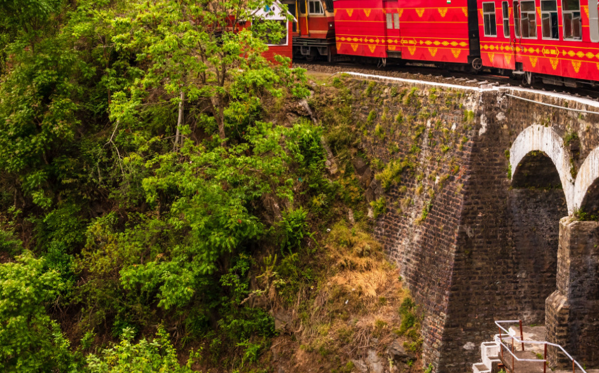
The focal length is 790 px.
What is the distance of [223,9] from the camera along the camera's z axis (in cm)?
2057

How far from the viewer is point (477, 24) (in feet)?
72.1

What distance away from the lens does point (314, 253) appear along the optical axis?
21138mm

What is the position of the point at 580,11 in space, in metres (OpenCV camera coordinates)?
(6.10, -3.81, 17.02)

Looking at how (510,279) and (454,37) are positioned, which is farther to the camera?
(454,37)

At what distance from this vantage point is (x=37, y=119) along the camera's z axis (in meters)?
25.4

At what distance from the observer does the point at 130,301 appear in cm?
2238

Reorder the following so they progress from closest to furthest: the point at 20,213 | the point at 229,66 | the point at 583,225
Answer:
the point at 583,225 < the point at 229,66 < the point at 20,213

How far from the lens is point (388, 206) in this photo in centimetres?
2089

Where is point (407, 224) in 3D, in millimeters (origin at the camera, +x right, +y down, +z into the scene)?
(2738, 962, 19970)

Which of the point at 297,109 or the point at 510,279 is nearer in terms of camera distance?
the point at 510,279

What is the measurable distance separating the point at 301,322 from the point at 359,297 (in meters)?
1.67

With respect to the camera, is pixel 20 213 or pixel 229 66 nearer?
pixel 229 66

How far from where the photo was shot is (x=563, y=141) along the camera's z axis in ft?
49.0

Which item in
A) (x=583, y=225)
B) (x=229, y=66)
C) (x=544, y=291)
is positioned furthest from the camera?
(x=229, y=66)

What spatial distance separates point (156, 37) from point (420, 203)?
7850mm

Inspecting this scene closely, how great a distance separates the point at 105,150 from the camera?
24787mm

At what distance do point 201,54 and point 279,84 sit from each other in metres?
2.71

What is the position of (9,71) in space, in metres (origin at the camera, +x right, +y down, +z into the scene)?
(-9.97, -3.96, 27.29)

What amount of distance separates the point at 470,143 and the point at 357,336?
17.3ft

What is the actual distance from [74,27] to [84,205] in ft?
18.0

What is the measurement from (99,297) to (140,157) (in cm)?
422

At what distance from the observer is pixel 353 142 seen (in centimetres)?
2269
